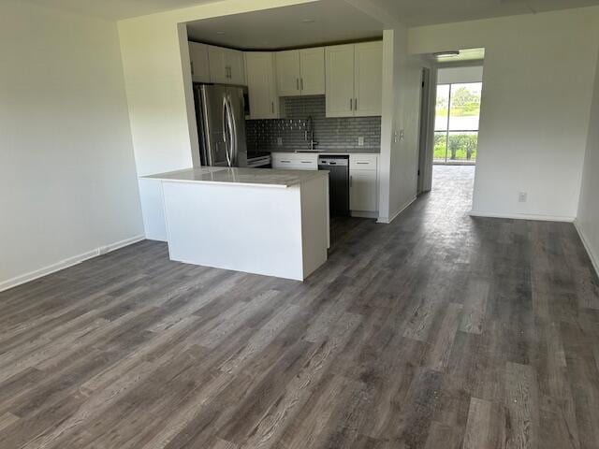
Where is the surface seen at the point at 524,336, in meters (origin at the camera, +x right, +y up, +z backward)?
(1.43, -0.71, -2.66)

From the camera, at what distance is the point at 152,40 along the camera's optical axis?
14.4 ft

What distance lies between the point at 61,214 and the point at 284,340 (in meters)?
2.80

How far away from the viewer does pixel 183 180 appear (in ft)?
12.5

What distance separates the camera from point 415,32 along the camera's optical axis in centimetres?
541

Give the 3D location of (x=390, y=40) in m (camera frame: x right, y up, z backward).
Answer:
(1.06, 2.13, -4.86)

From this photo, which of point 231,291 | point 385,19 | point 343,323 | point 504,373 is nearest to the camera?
point 504,373

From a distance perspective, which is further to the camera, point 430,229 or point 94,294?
point 430,229

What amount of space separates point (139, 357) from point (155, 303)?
2.55ft

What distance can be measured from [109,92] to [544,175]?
204 inches

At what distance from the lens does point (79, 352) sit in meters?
2.65

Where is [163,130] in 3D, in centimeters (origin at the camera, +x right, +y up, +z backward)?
(-150, 104, -462)

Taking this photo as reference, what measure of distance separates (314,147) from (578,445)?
5.10 metres

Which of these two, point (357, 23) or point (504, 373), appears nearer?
point (504, 373)

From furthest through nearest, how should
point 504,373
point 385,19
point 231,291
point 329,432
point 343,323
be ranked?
point 385,19 → point 231,291 → point 343,323 → point 504,373 → point 329,432

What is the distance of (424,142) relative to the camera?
7.12 metres

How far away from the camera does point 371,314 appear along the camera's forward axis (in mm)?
3008

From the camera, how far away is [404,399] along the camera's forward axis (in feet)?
6.94

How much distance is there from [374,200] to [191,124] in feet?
8.28

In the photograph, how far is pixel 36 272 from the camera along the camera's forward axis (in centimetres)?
393

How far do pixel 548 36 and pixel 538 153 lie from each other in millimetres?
1331

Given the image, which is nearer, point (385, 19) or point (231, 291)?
point (231, 291)

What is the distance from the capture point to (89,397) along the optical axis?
222 cm
